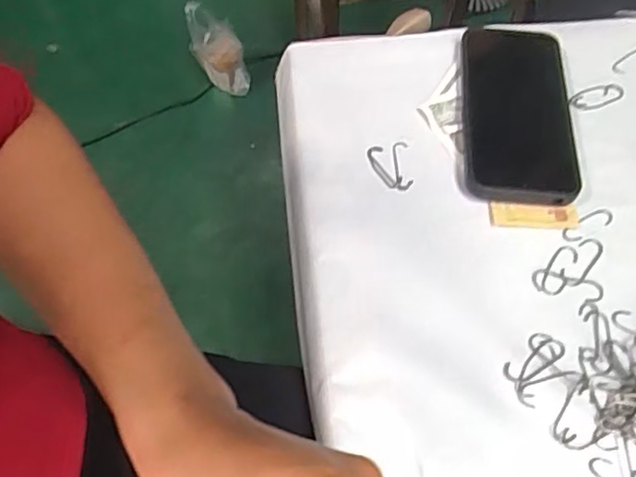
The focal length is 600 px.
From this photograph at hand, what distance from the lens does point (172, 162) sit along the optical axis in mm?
1588

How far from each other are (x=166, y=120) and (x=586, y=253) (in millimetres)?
1387

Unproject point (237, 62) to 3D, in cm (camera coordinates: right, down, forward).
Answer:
(-20.5, -45.0, 154.5)

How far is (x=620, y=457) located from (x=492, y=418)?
2.88 inches

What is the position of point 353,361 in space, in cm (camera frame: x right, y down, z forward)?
(2.2, 7.6, 37.2)

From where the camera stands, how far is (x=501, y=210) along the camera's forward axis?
428 mm

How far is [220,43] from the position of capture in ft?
5.020

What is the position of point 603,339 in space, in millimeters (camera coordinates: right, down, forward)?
(181, 64, 378)

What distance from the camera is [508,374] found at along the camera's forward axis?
0.363 meters

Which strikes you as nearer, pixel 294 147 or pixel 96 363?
pixel 96 363

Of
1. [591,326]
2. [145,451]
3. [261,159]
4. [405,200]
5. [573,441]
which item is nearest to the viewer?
[145,451]

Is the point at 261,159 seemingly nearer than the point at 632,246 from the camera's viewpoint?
No

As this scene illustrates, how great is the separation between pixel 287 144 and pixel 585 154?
0.229 m

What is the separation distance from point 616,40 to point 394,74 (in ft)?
0.670

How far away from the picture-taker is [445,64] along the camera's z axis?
50.7 centimetres

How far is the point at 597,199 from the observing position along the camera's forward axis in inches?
17.11

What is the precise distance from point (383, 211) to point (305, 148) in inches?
3.27

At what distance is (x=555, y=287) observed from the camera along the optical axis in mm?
398

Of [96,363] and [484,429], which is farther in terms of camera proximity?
[484,429]

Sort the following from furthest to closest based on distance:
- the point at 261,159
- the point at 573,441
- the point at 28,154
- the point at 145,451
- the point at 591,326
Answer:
the point at 261,159 → the point at 591,326 → the point at 573,441 → the point at 28,154 → the point at 145,451

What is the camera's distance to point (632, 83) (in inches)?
19.75

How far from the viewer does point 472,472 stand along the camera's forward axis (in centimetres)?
34.0

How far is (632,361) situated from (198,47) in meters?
1.359
